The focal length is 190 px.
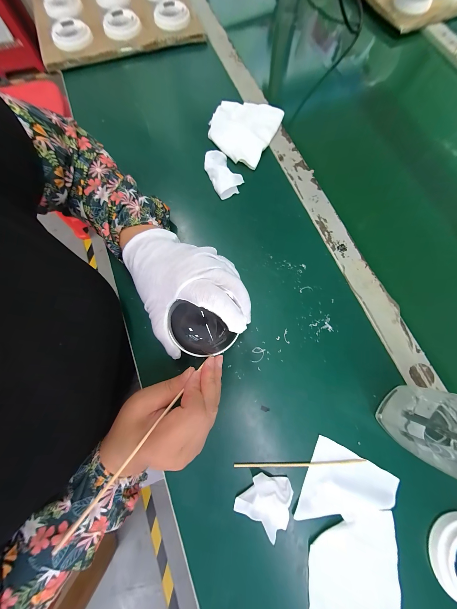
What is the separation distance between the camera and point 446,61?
1.442 feet

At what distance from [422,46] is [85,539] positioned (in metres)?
1.07

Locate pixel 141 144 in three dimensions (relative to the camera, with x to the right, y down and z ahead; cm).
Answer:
(-24.9, -45.9, 54.8)

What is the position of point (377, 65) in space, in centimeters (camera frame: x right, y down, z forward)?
(40.5, -65.0, 52.1)

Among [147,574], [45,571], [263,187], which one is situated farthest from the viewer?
[147,574]

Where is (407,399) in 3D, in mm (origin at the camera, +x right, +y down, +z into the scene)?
(202, 107, 217)

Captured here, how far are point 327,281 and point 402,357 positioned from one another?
13.1 cm

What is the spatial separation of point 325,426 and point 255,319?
0.486 ft

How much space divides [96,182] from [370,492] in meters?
0.45

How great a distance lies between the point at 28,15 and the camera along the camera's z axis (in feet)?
4.41

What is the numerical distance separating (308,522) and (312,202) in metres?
0.41

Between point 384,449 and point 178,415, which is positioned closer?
point 178,415

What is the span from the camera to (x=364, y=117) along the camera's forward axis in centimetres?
69.0

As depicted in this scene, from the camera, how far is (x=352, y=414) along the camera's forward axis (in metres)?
0.23

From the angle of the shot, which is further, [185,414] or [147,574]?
[147,574]

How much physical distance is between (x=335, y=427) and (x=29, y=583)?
12.35 inches

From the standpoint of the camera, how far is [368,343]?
24.7 centimetres

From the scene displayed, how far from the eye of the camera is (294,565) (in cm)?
19.3

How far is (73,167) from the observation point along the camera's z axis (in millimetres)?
212

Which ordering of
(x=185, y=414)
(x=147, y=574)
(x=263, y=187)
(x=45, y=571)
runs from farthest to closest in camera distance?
(x=147, y=574), (x=263, y=187), (x=45, y=571), (x=185, y=414)

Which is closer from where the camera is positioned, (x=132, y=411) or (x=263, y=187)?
(x=132, y=411)

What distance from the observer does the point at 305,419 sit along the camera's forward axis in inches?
8.88

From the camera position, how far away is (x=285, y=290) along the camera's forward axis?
26.5cm
